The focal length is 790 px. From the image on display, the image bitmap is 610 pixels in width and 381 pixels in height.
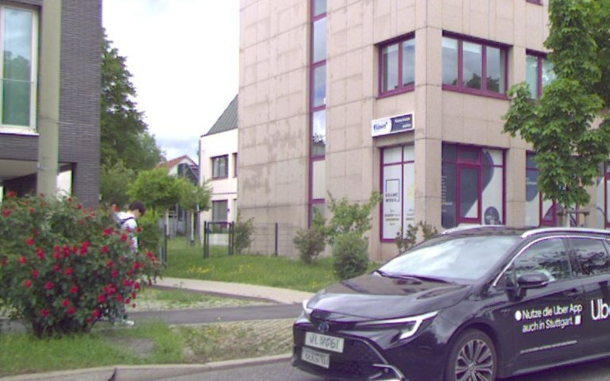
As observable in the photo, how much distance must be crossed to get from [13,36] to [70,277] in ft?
35.3

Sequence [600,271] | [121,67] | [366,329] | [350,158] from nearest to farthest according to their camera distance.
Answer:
[366,329] → [600,271] → [350,158] → [121,67]

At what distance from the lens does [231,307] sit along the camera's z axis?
14068mm

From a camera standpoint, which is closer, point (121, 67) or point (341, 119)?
point (341, 119)

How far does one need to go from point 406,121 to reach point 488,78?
3.25 metres

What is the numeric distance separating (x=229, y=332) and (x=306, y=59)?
20.1 metres

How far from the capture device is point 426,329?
6.30m

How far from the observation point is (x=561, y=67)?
48.5 ft

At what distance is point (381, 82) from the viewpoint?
2579cm

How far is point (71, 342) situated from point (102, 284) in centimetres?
91

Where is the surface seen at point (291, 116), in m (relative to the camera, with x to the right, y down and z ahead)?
(-0.46, -2.68, 29.99)

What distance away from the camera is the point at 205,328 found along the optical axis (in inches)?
433

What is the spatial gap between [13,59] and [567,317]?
46.3 feet

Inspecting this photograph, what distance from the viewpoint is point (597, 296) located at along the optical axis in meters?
7.38

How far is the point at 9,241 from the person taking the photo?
27.0ft

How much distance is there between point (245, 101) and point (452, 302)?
27.3m

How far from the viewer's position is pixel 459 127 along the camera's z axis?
79.2 feet

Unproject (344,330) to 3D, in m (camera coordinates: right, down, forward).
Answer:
(0.34, 1.15, 6.66)

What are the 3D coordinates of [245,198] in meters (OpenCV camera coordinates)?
(-2.45, 0.32, 32.89)

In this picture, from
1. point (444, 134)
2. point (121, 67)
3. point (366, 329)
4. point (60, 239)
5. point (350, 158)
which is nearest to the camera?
point (366, 329)

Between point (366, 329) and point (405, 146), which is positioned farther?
point (405, 146)

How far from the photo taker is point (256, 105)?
3233 centimetres
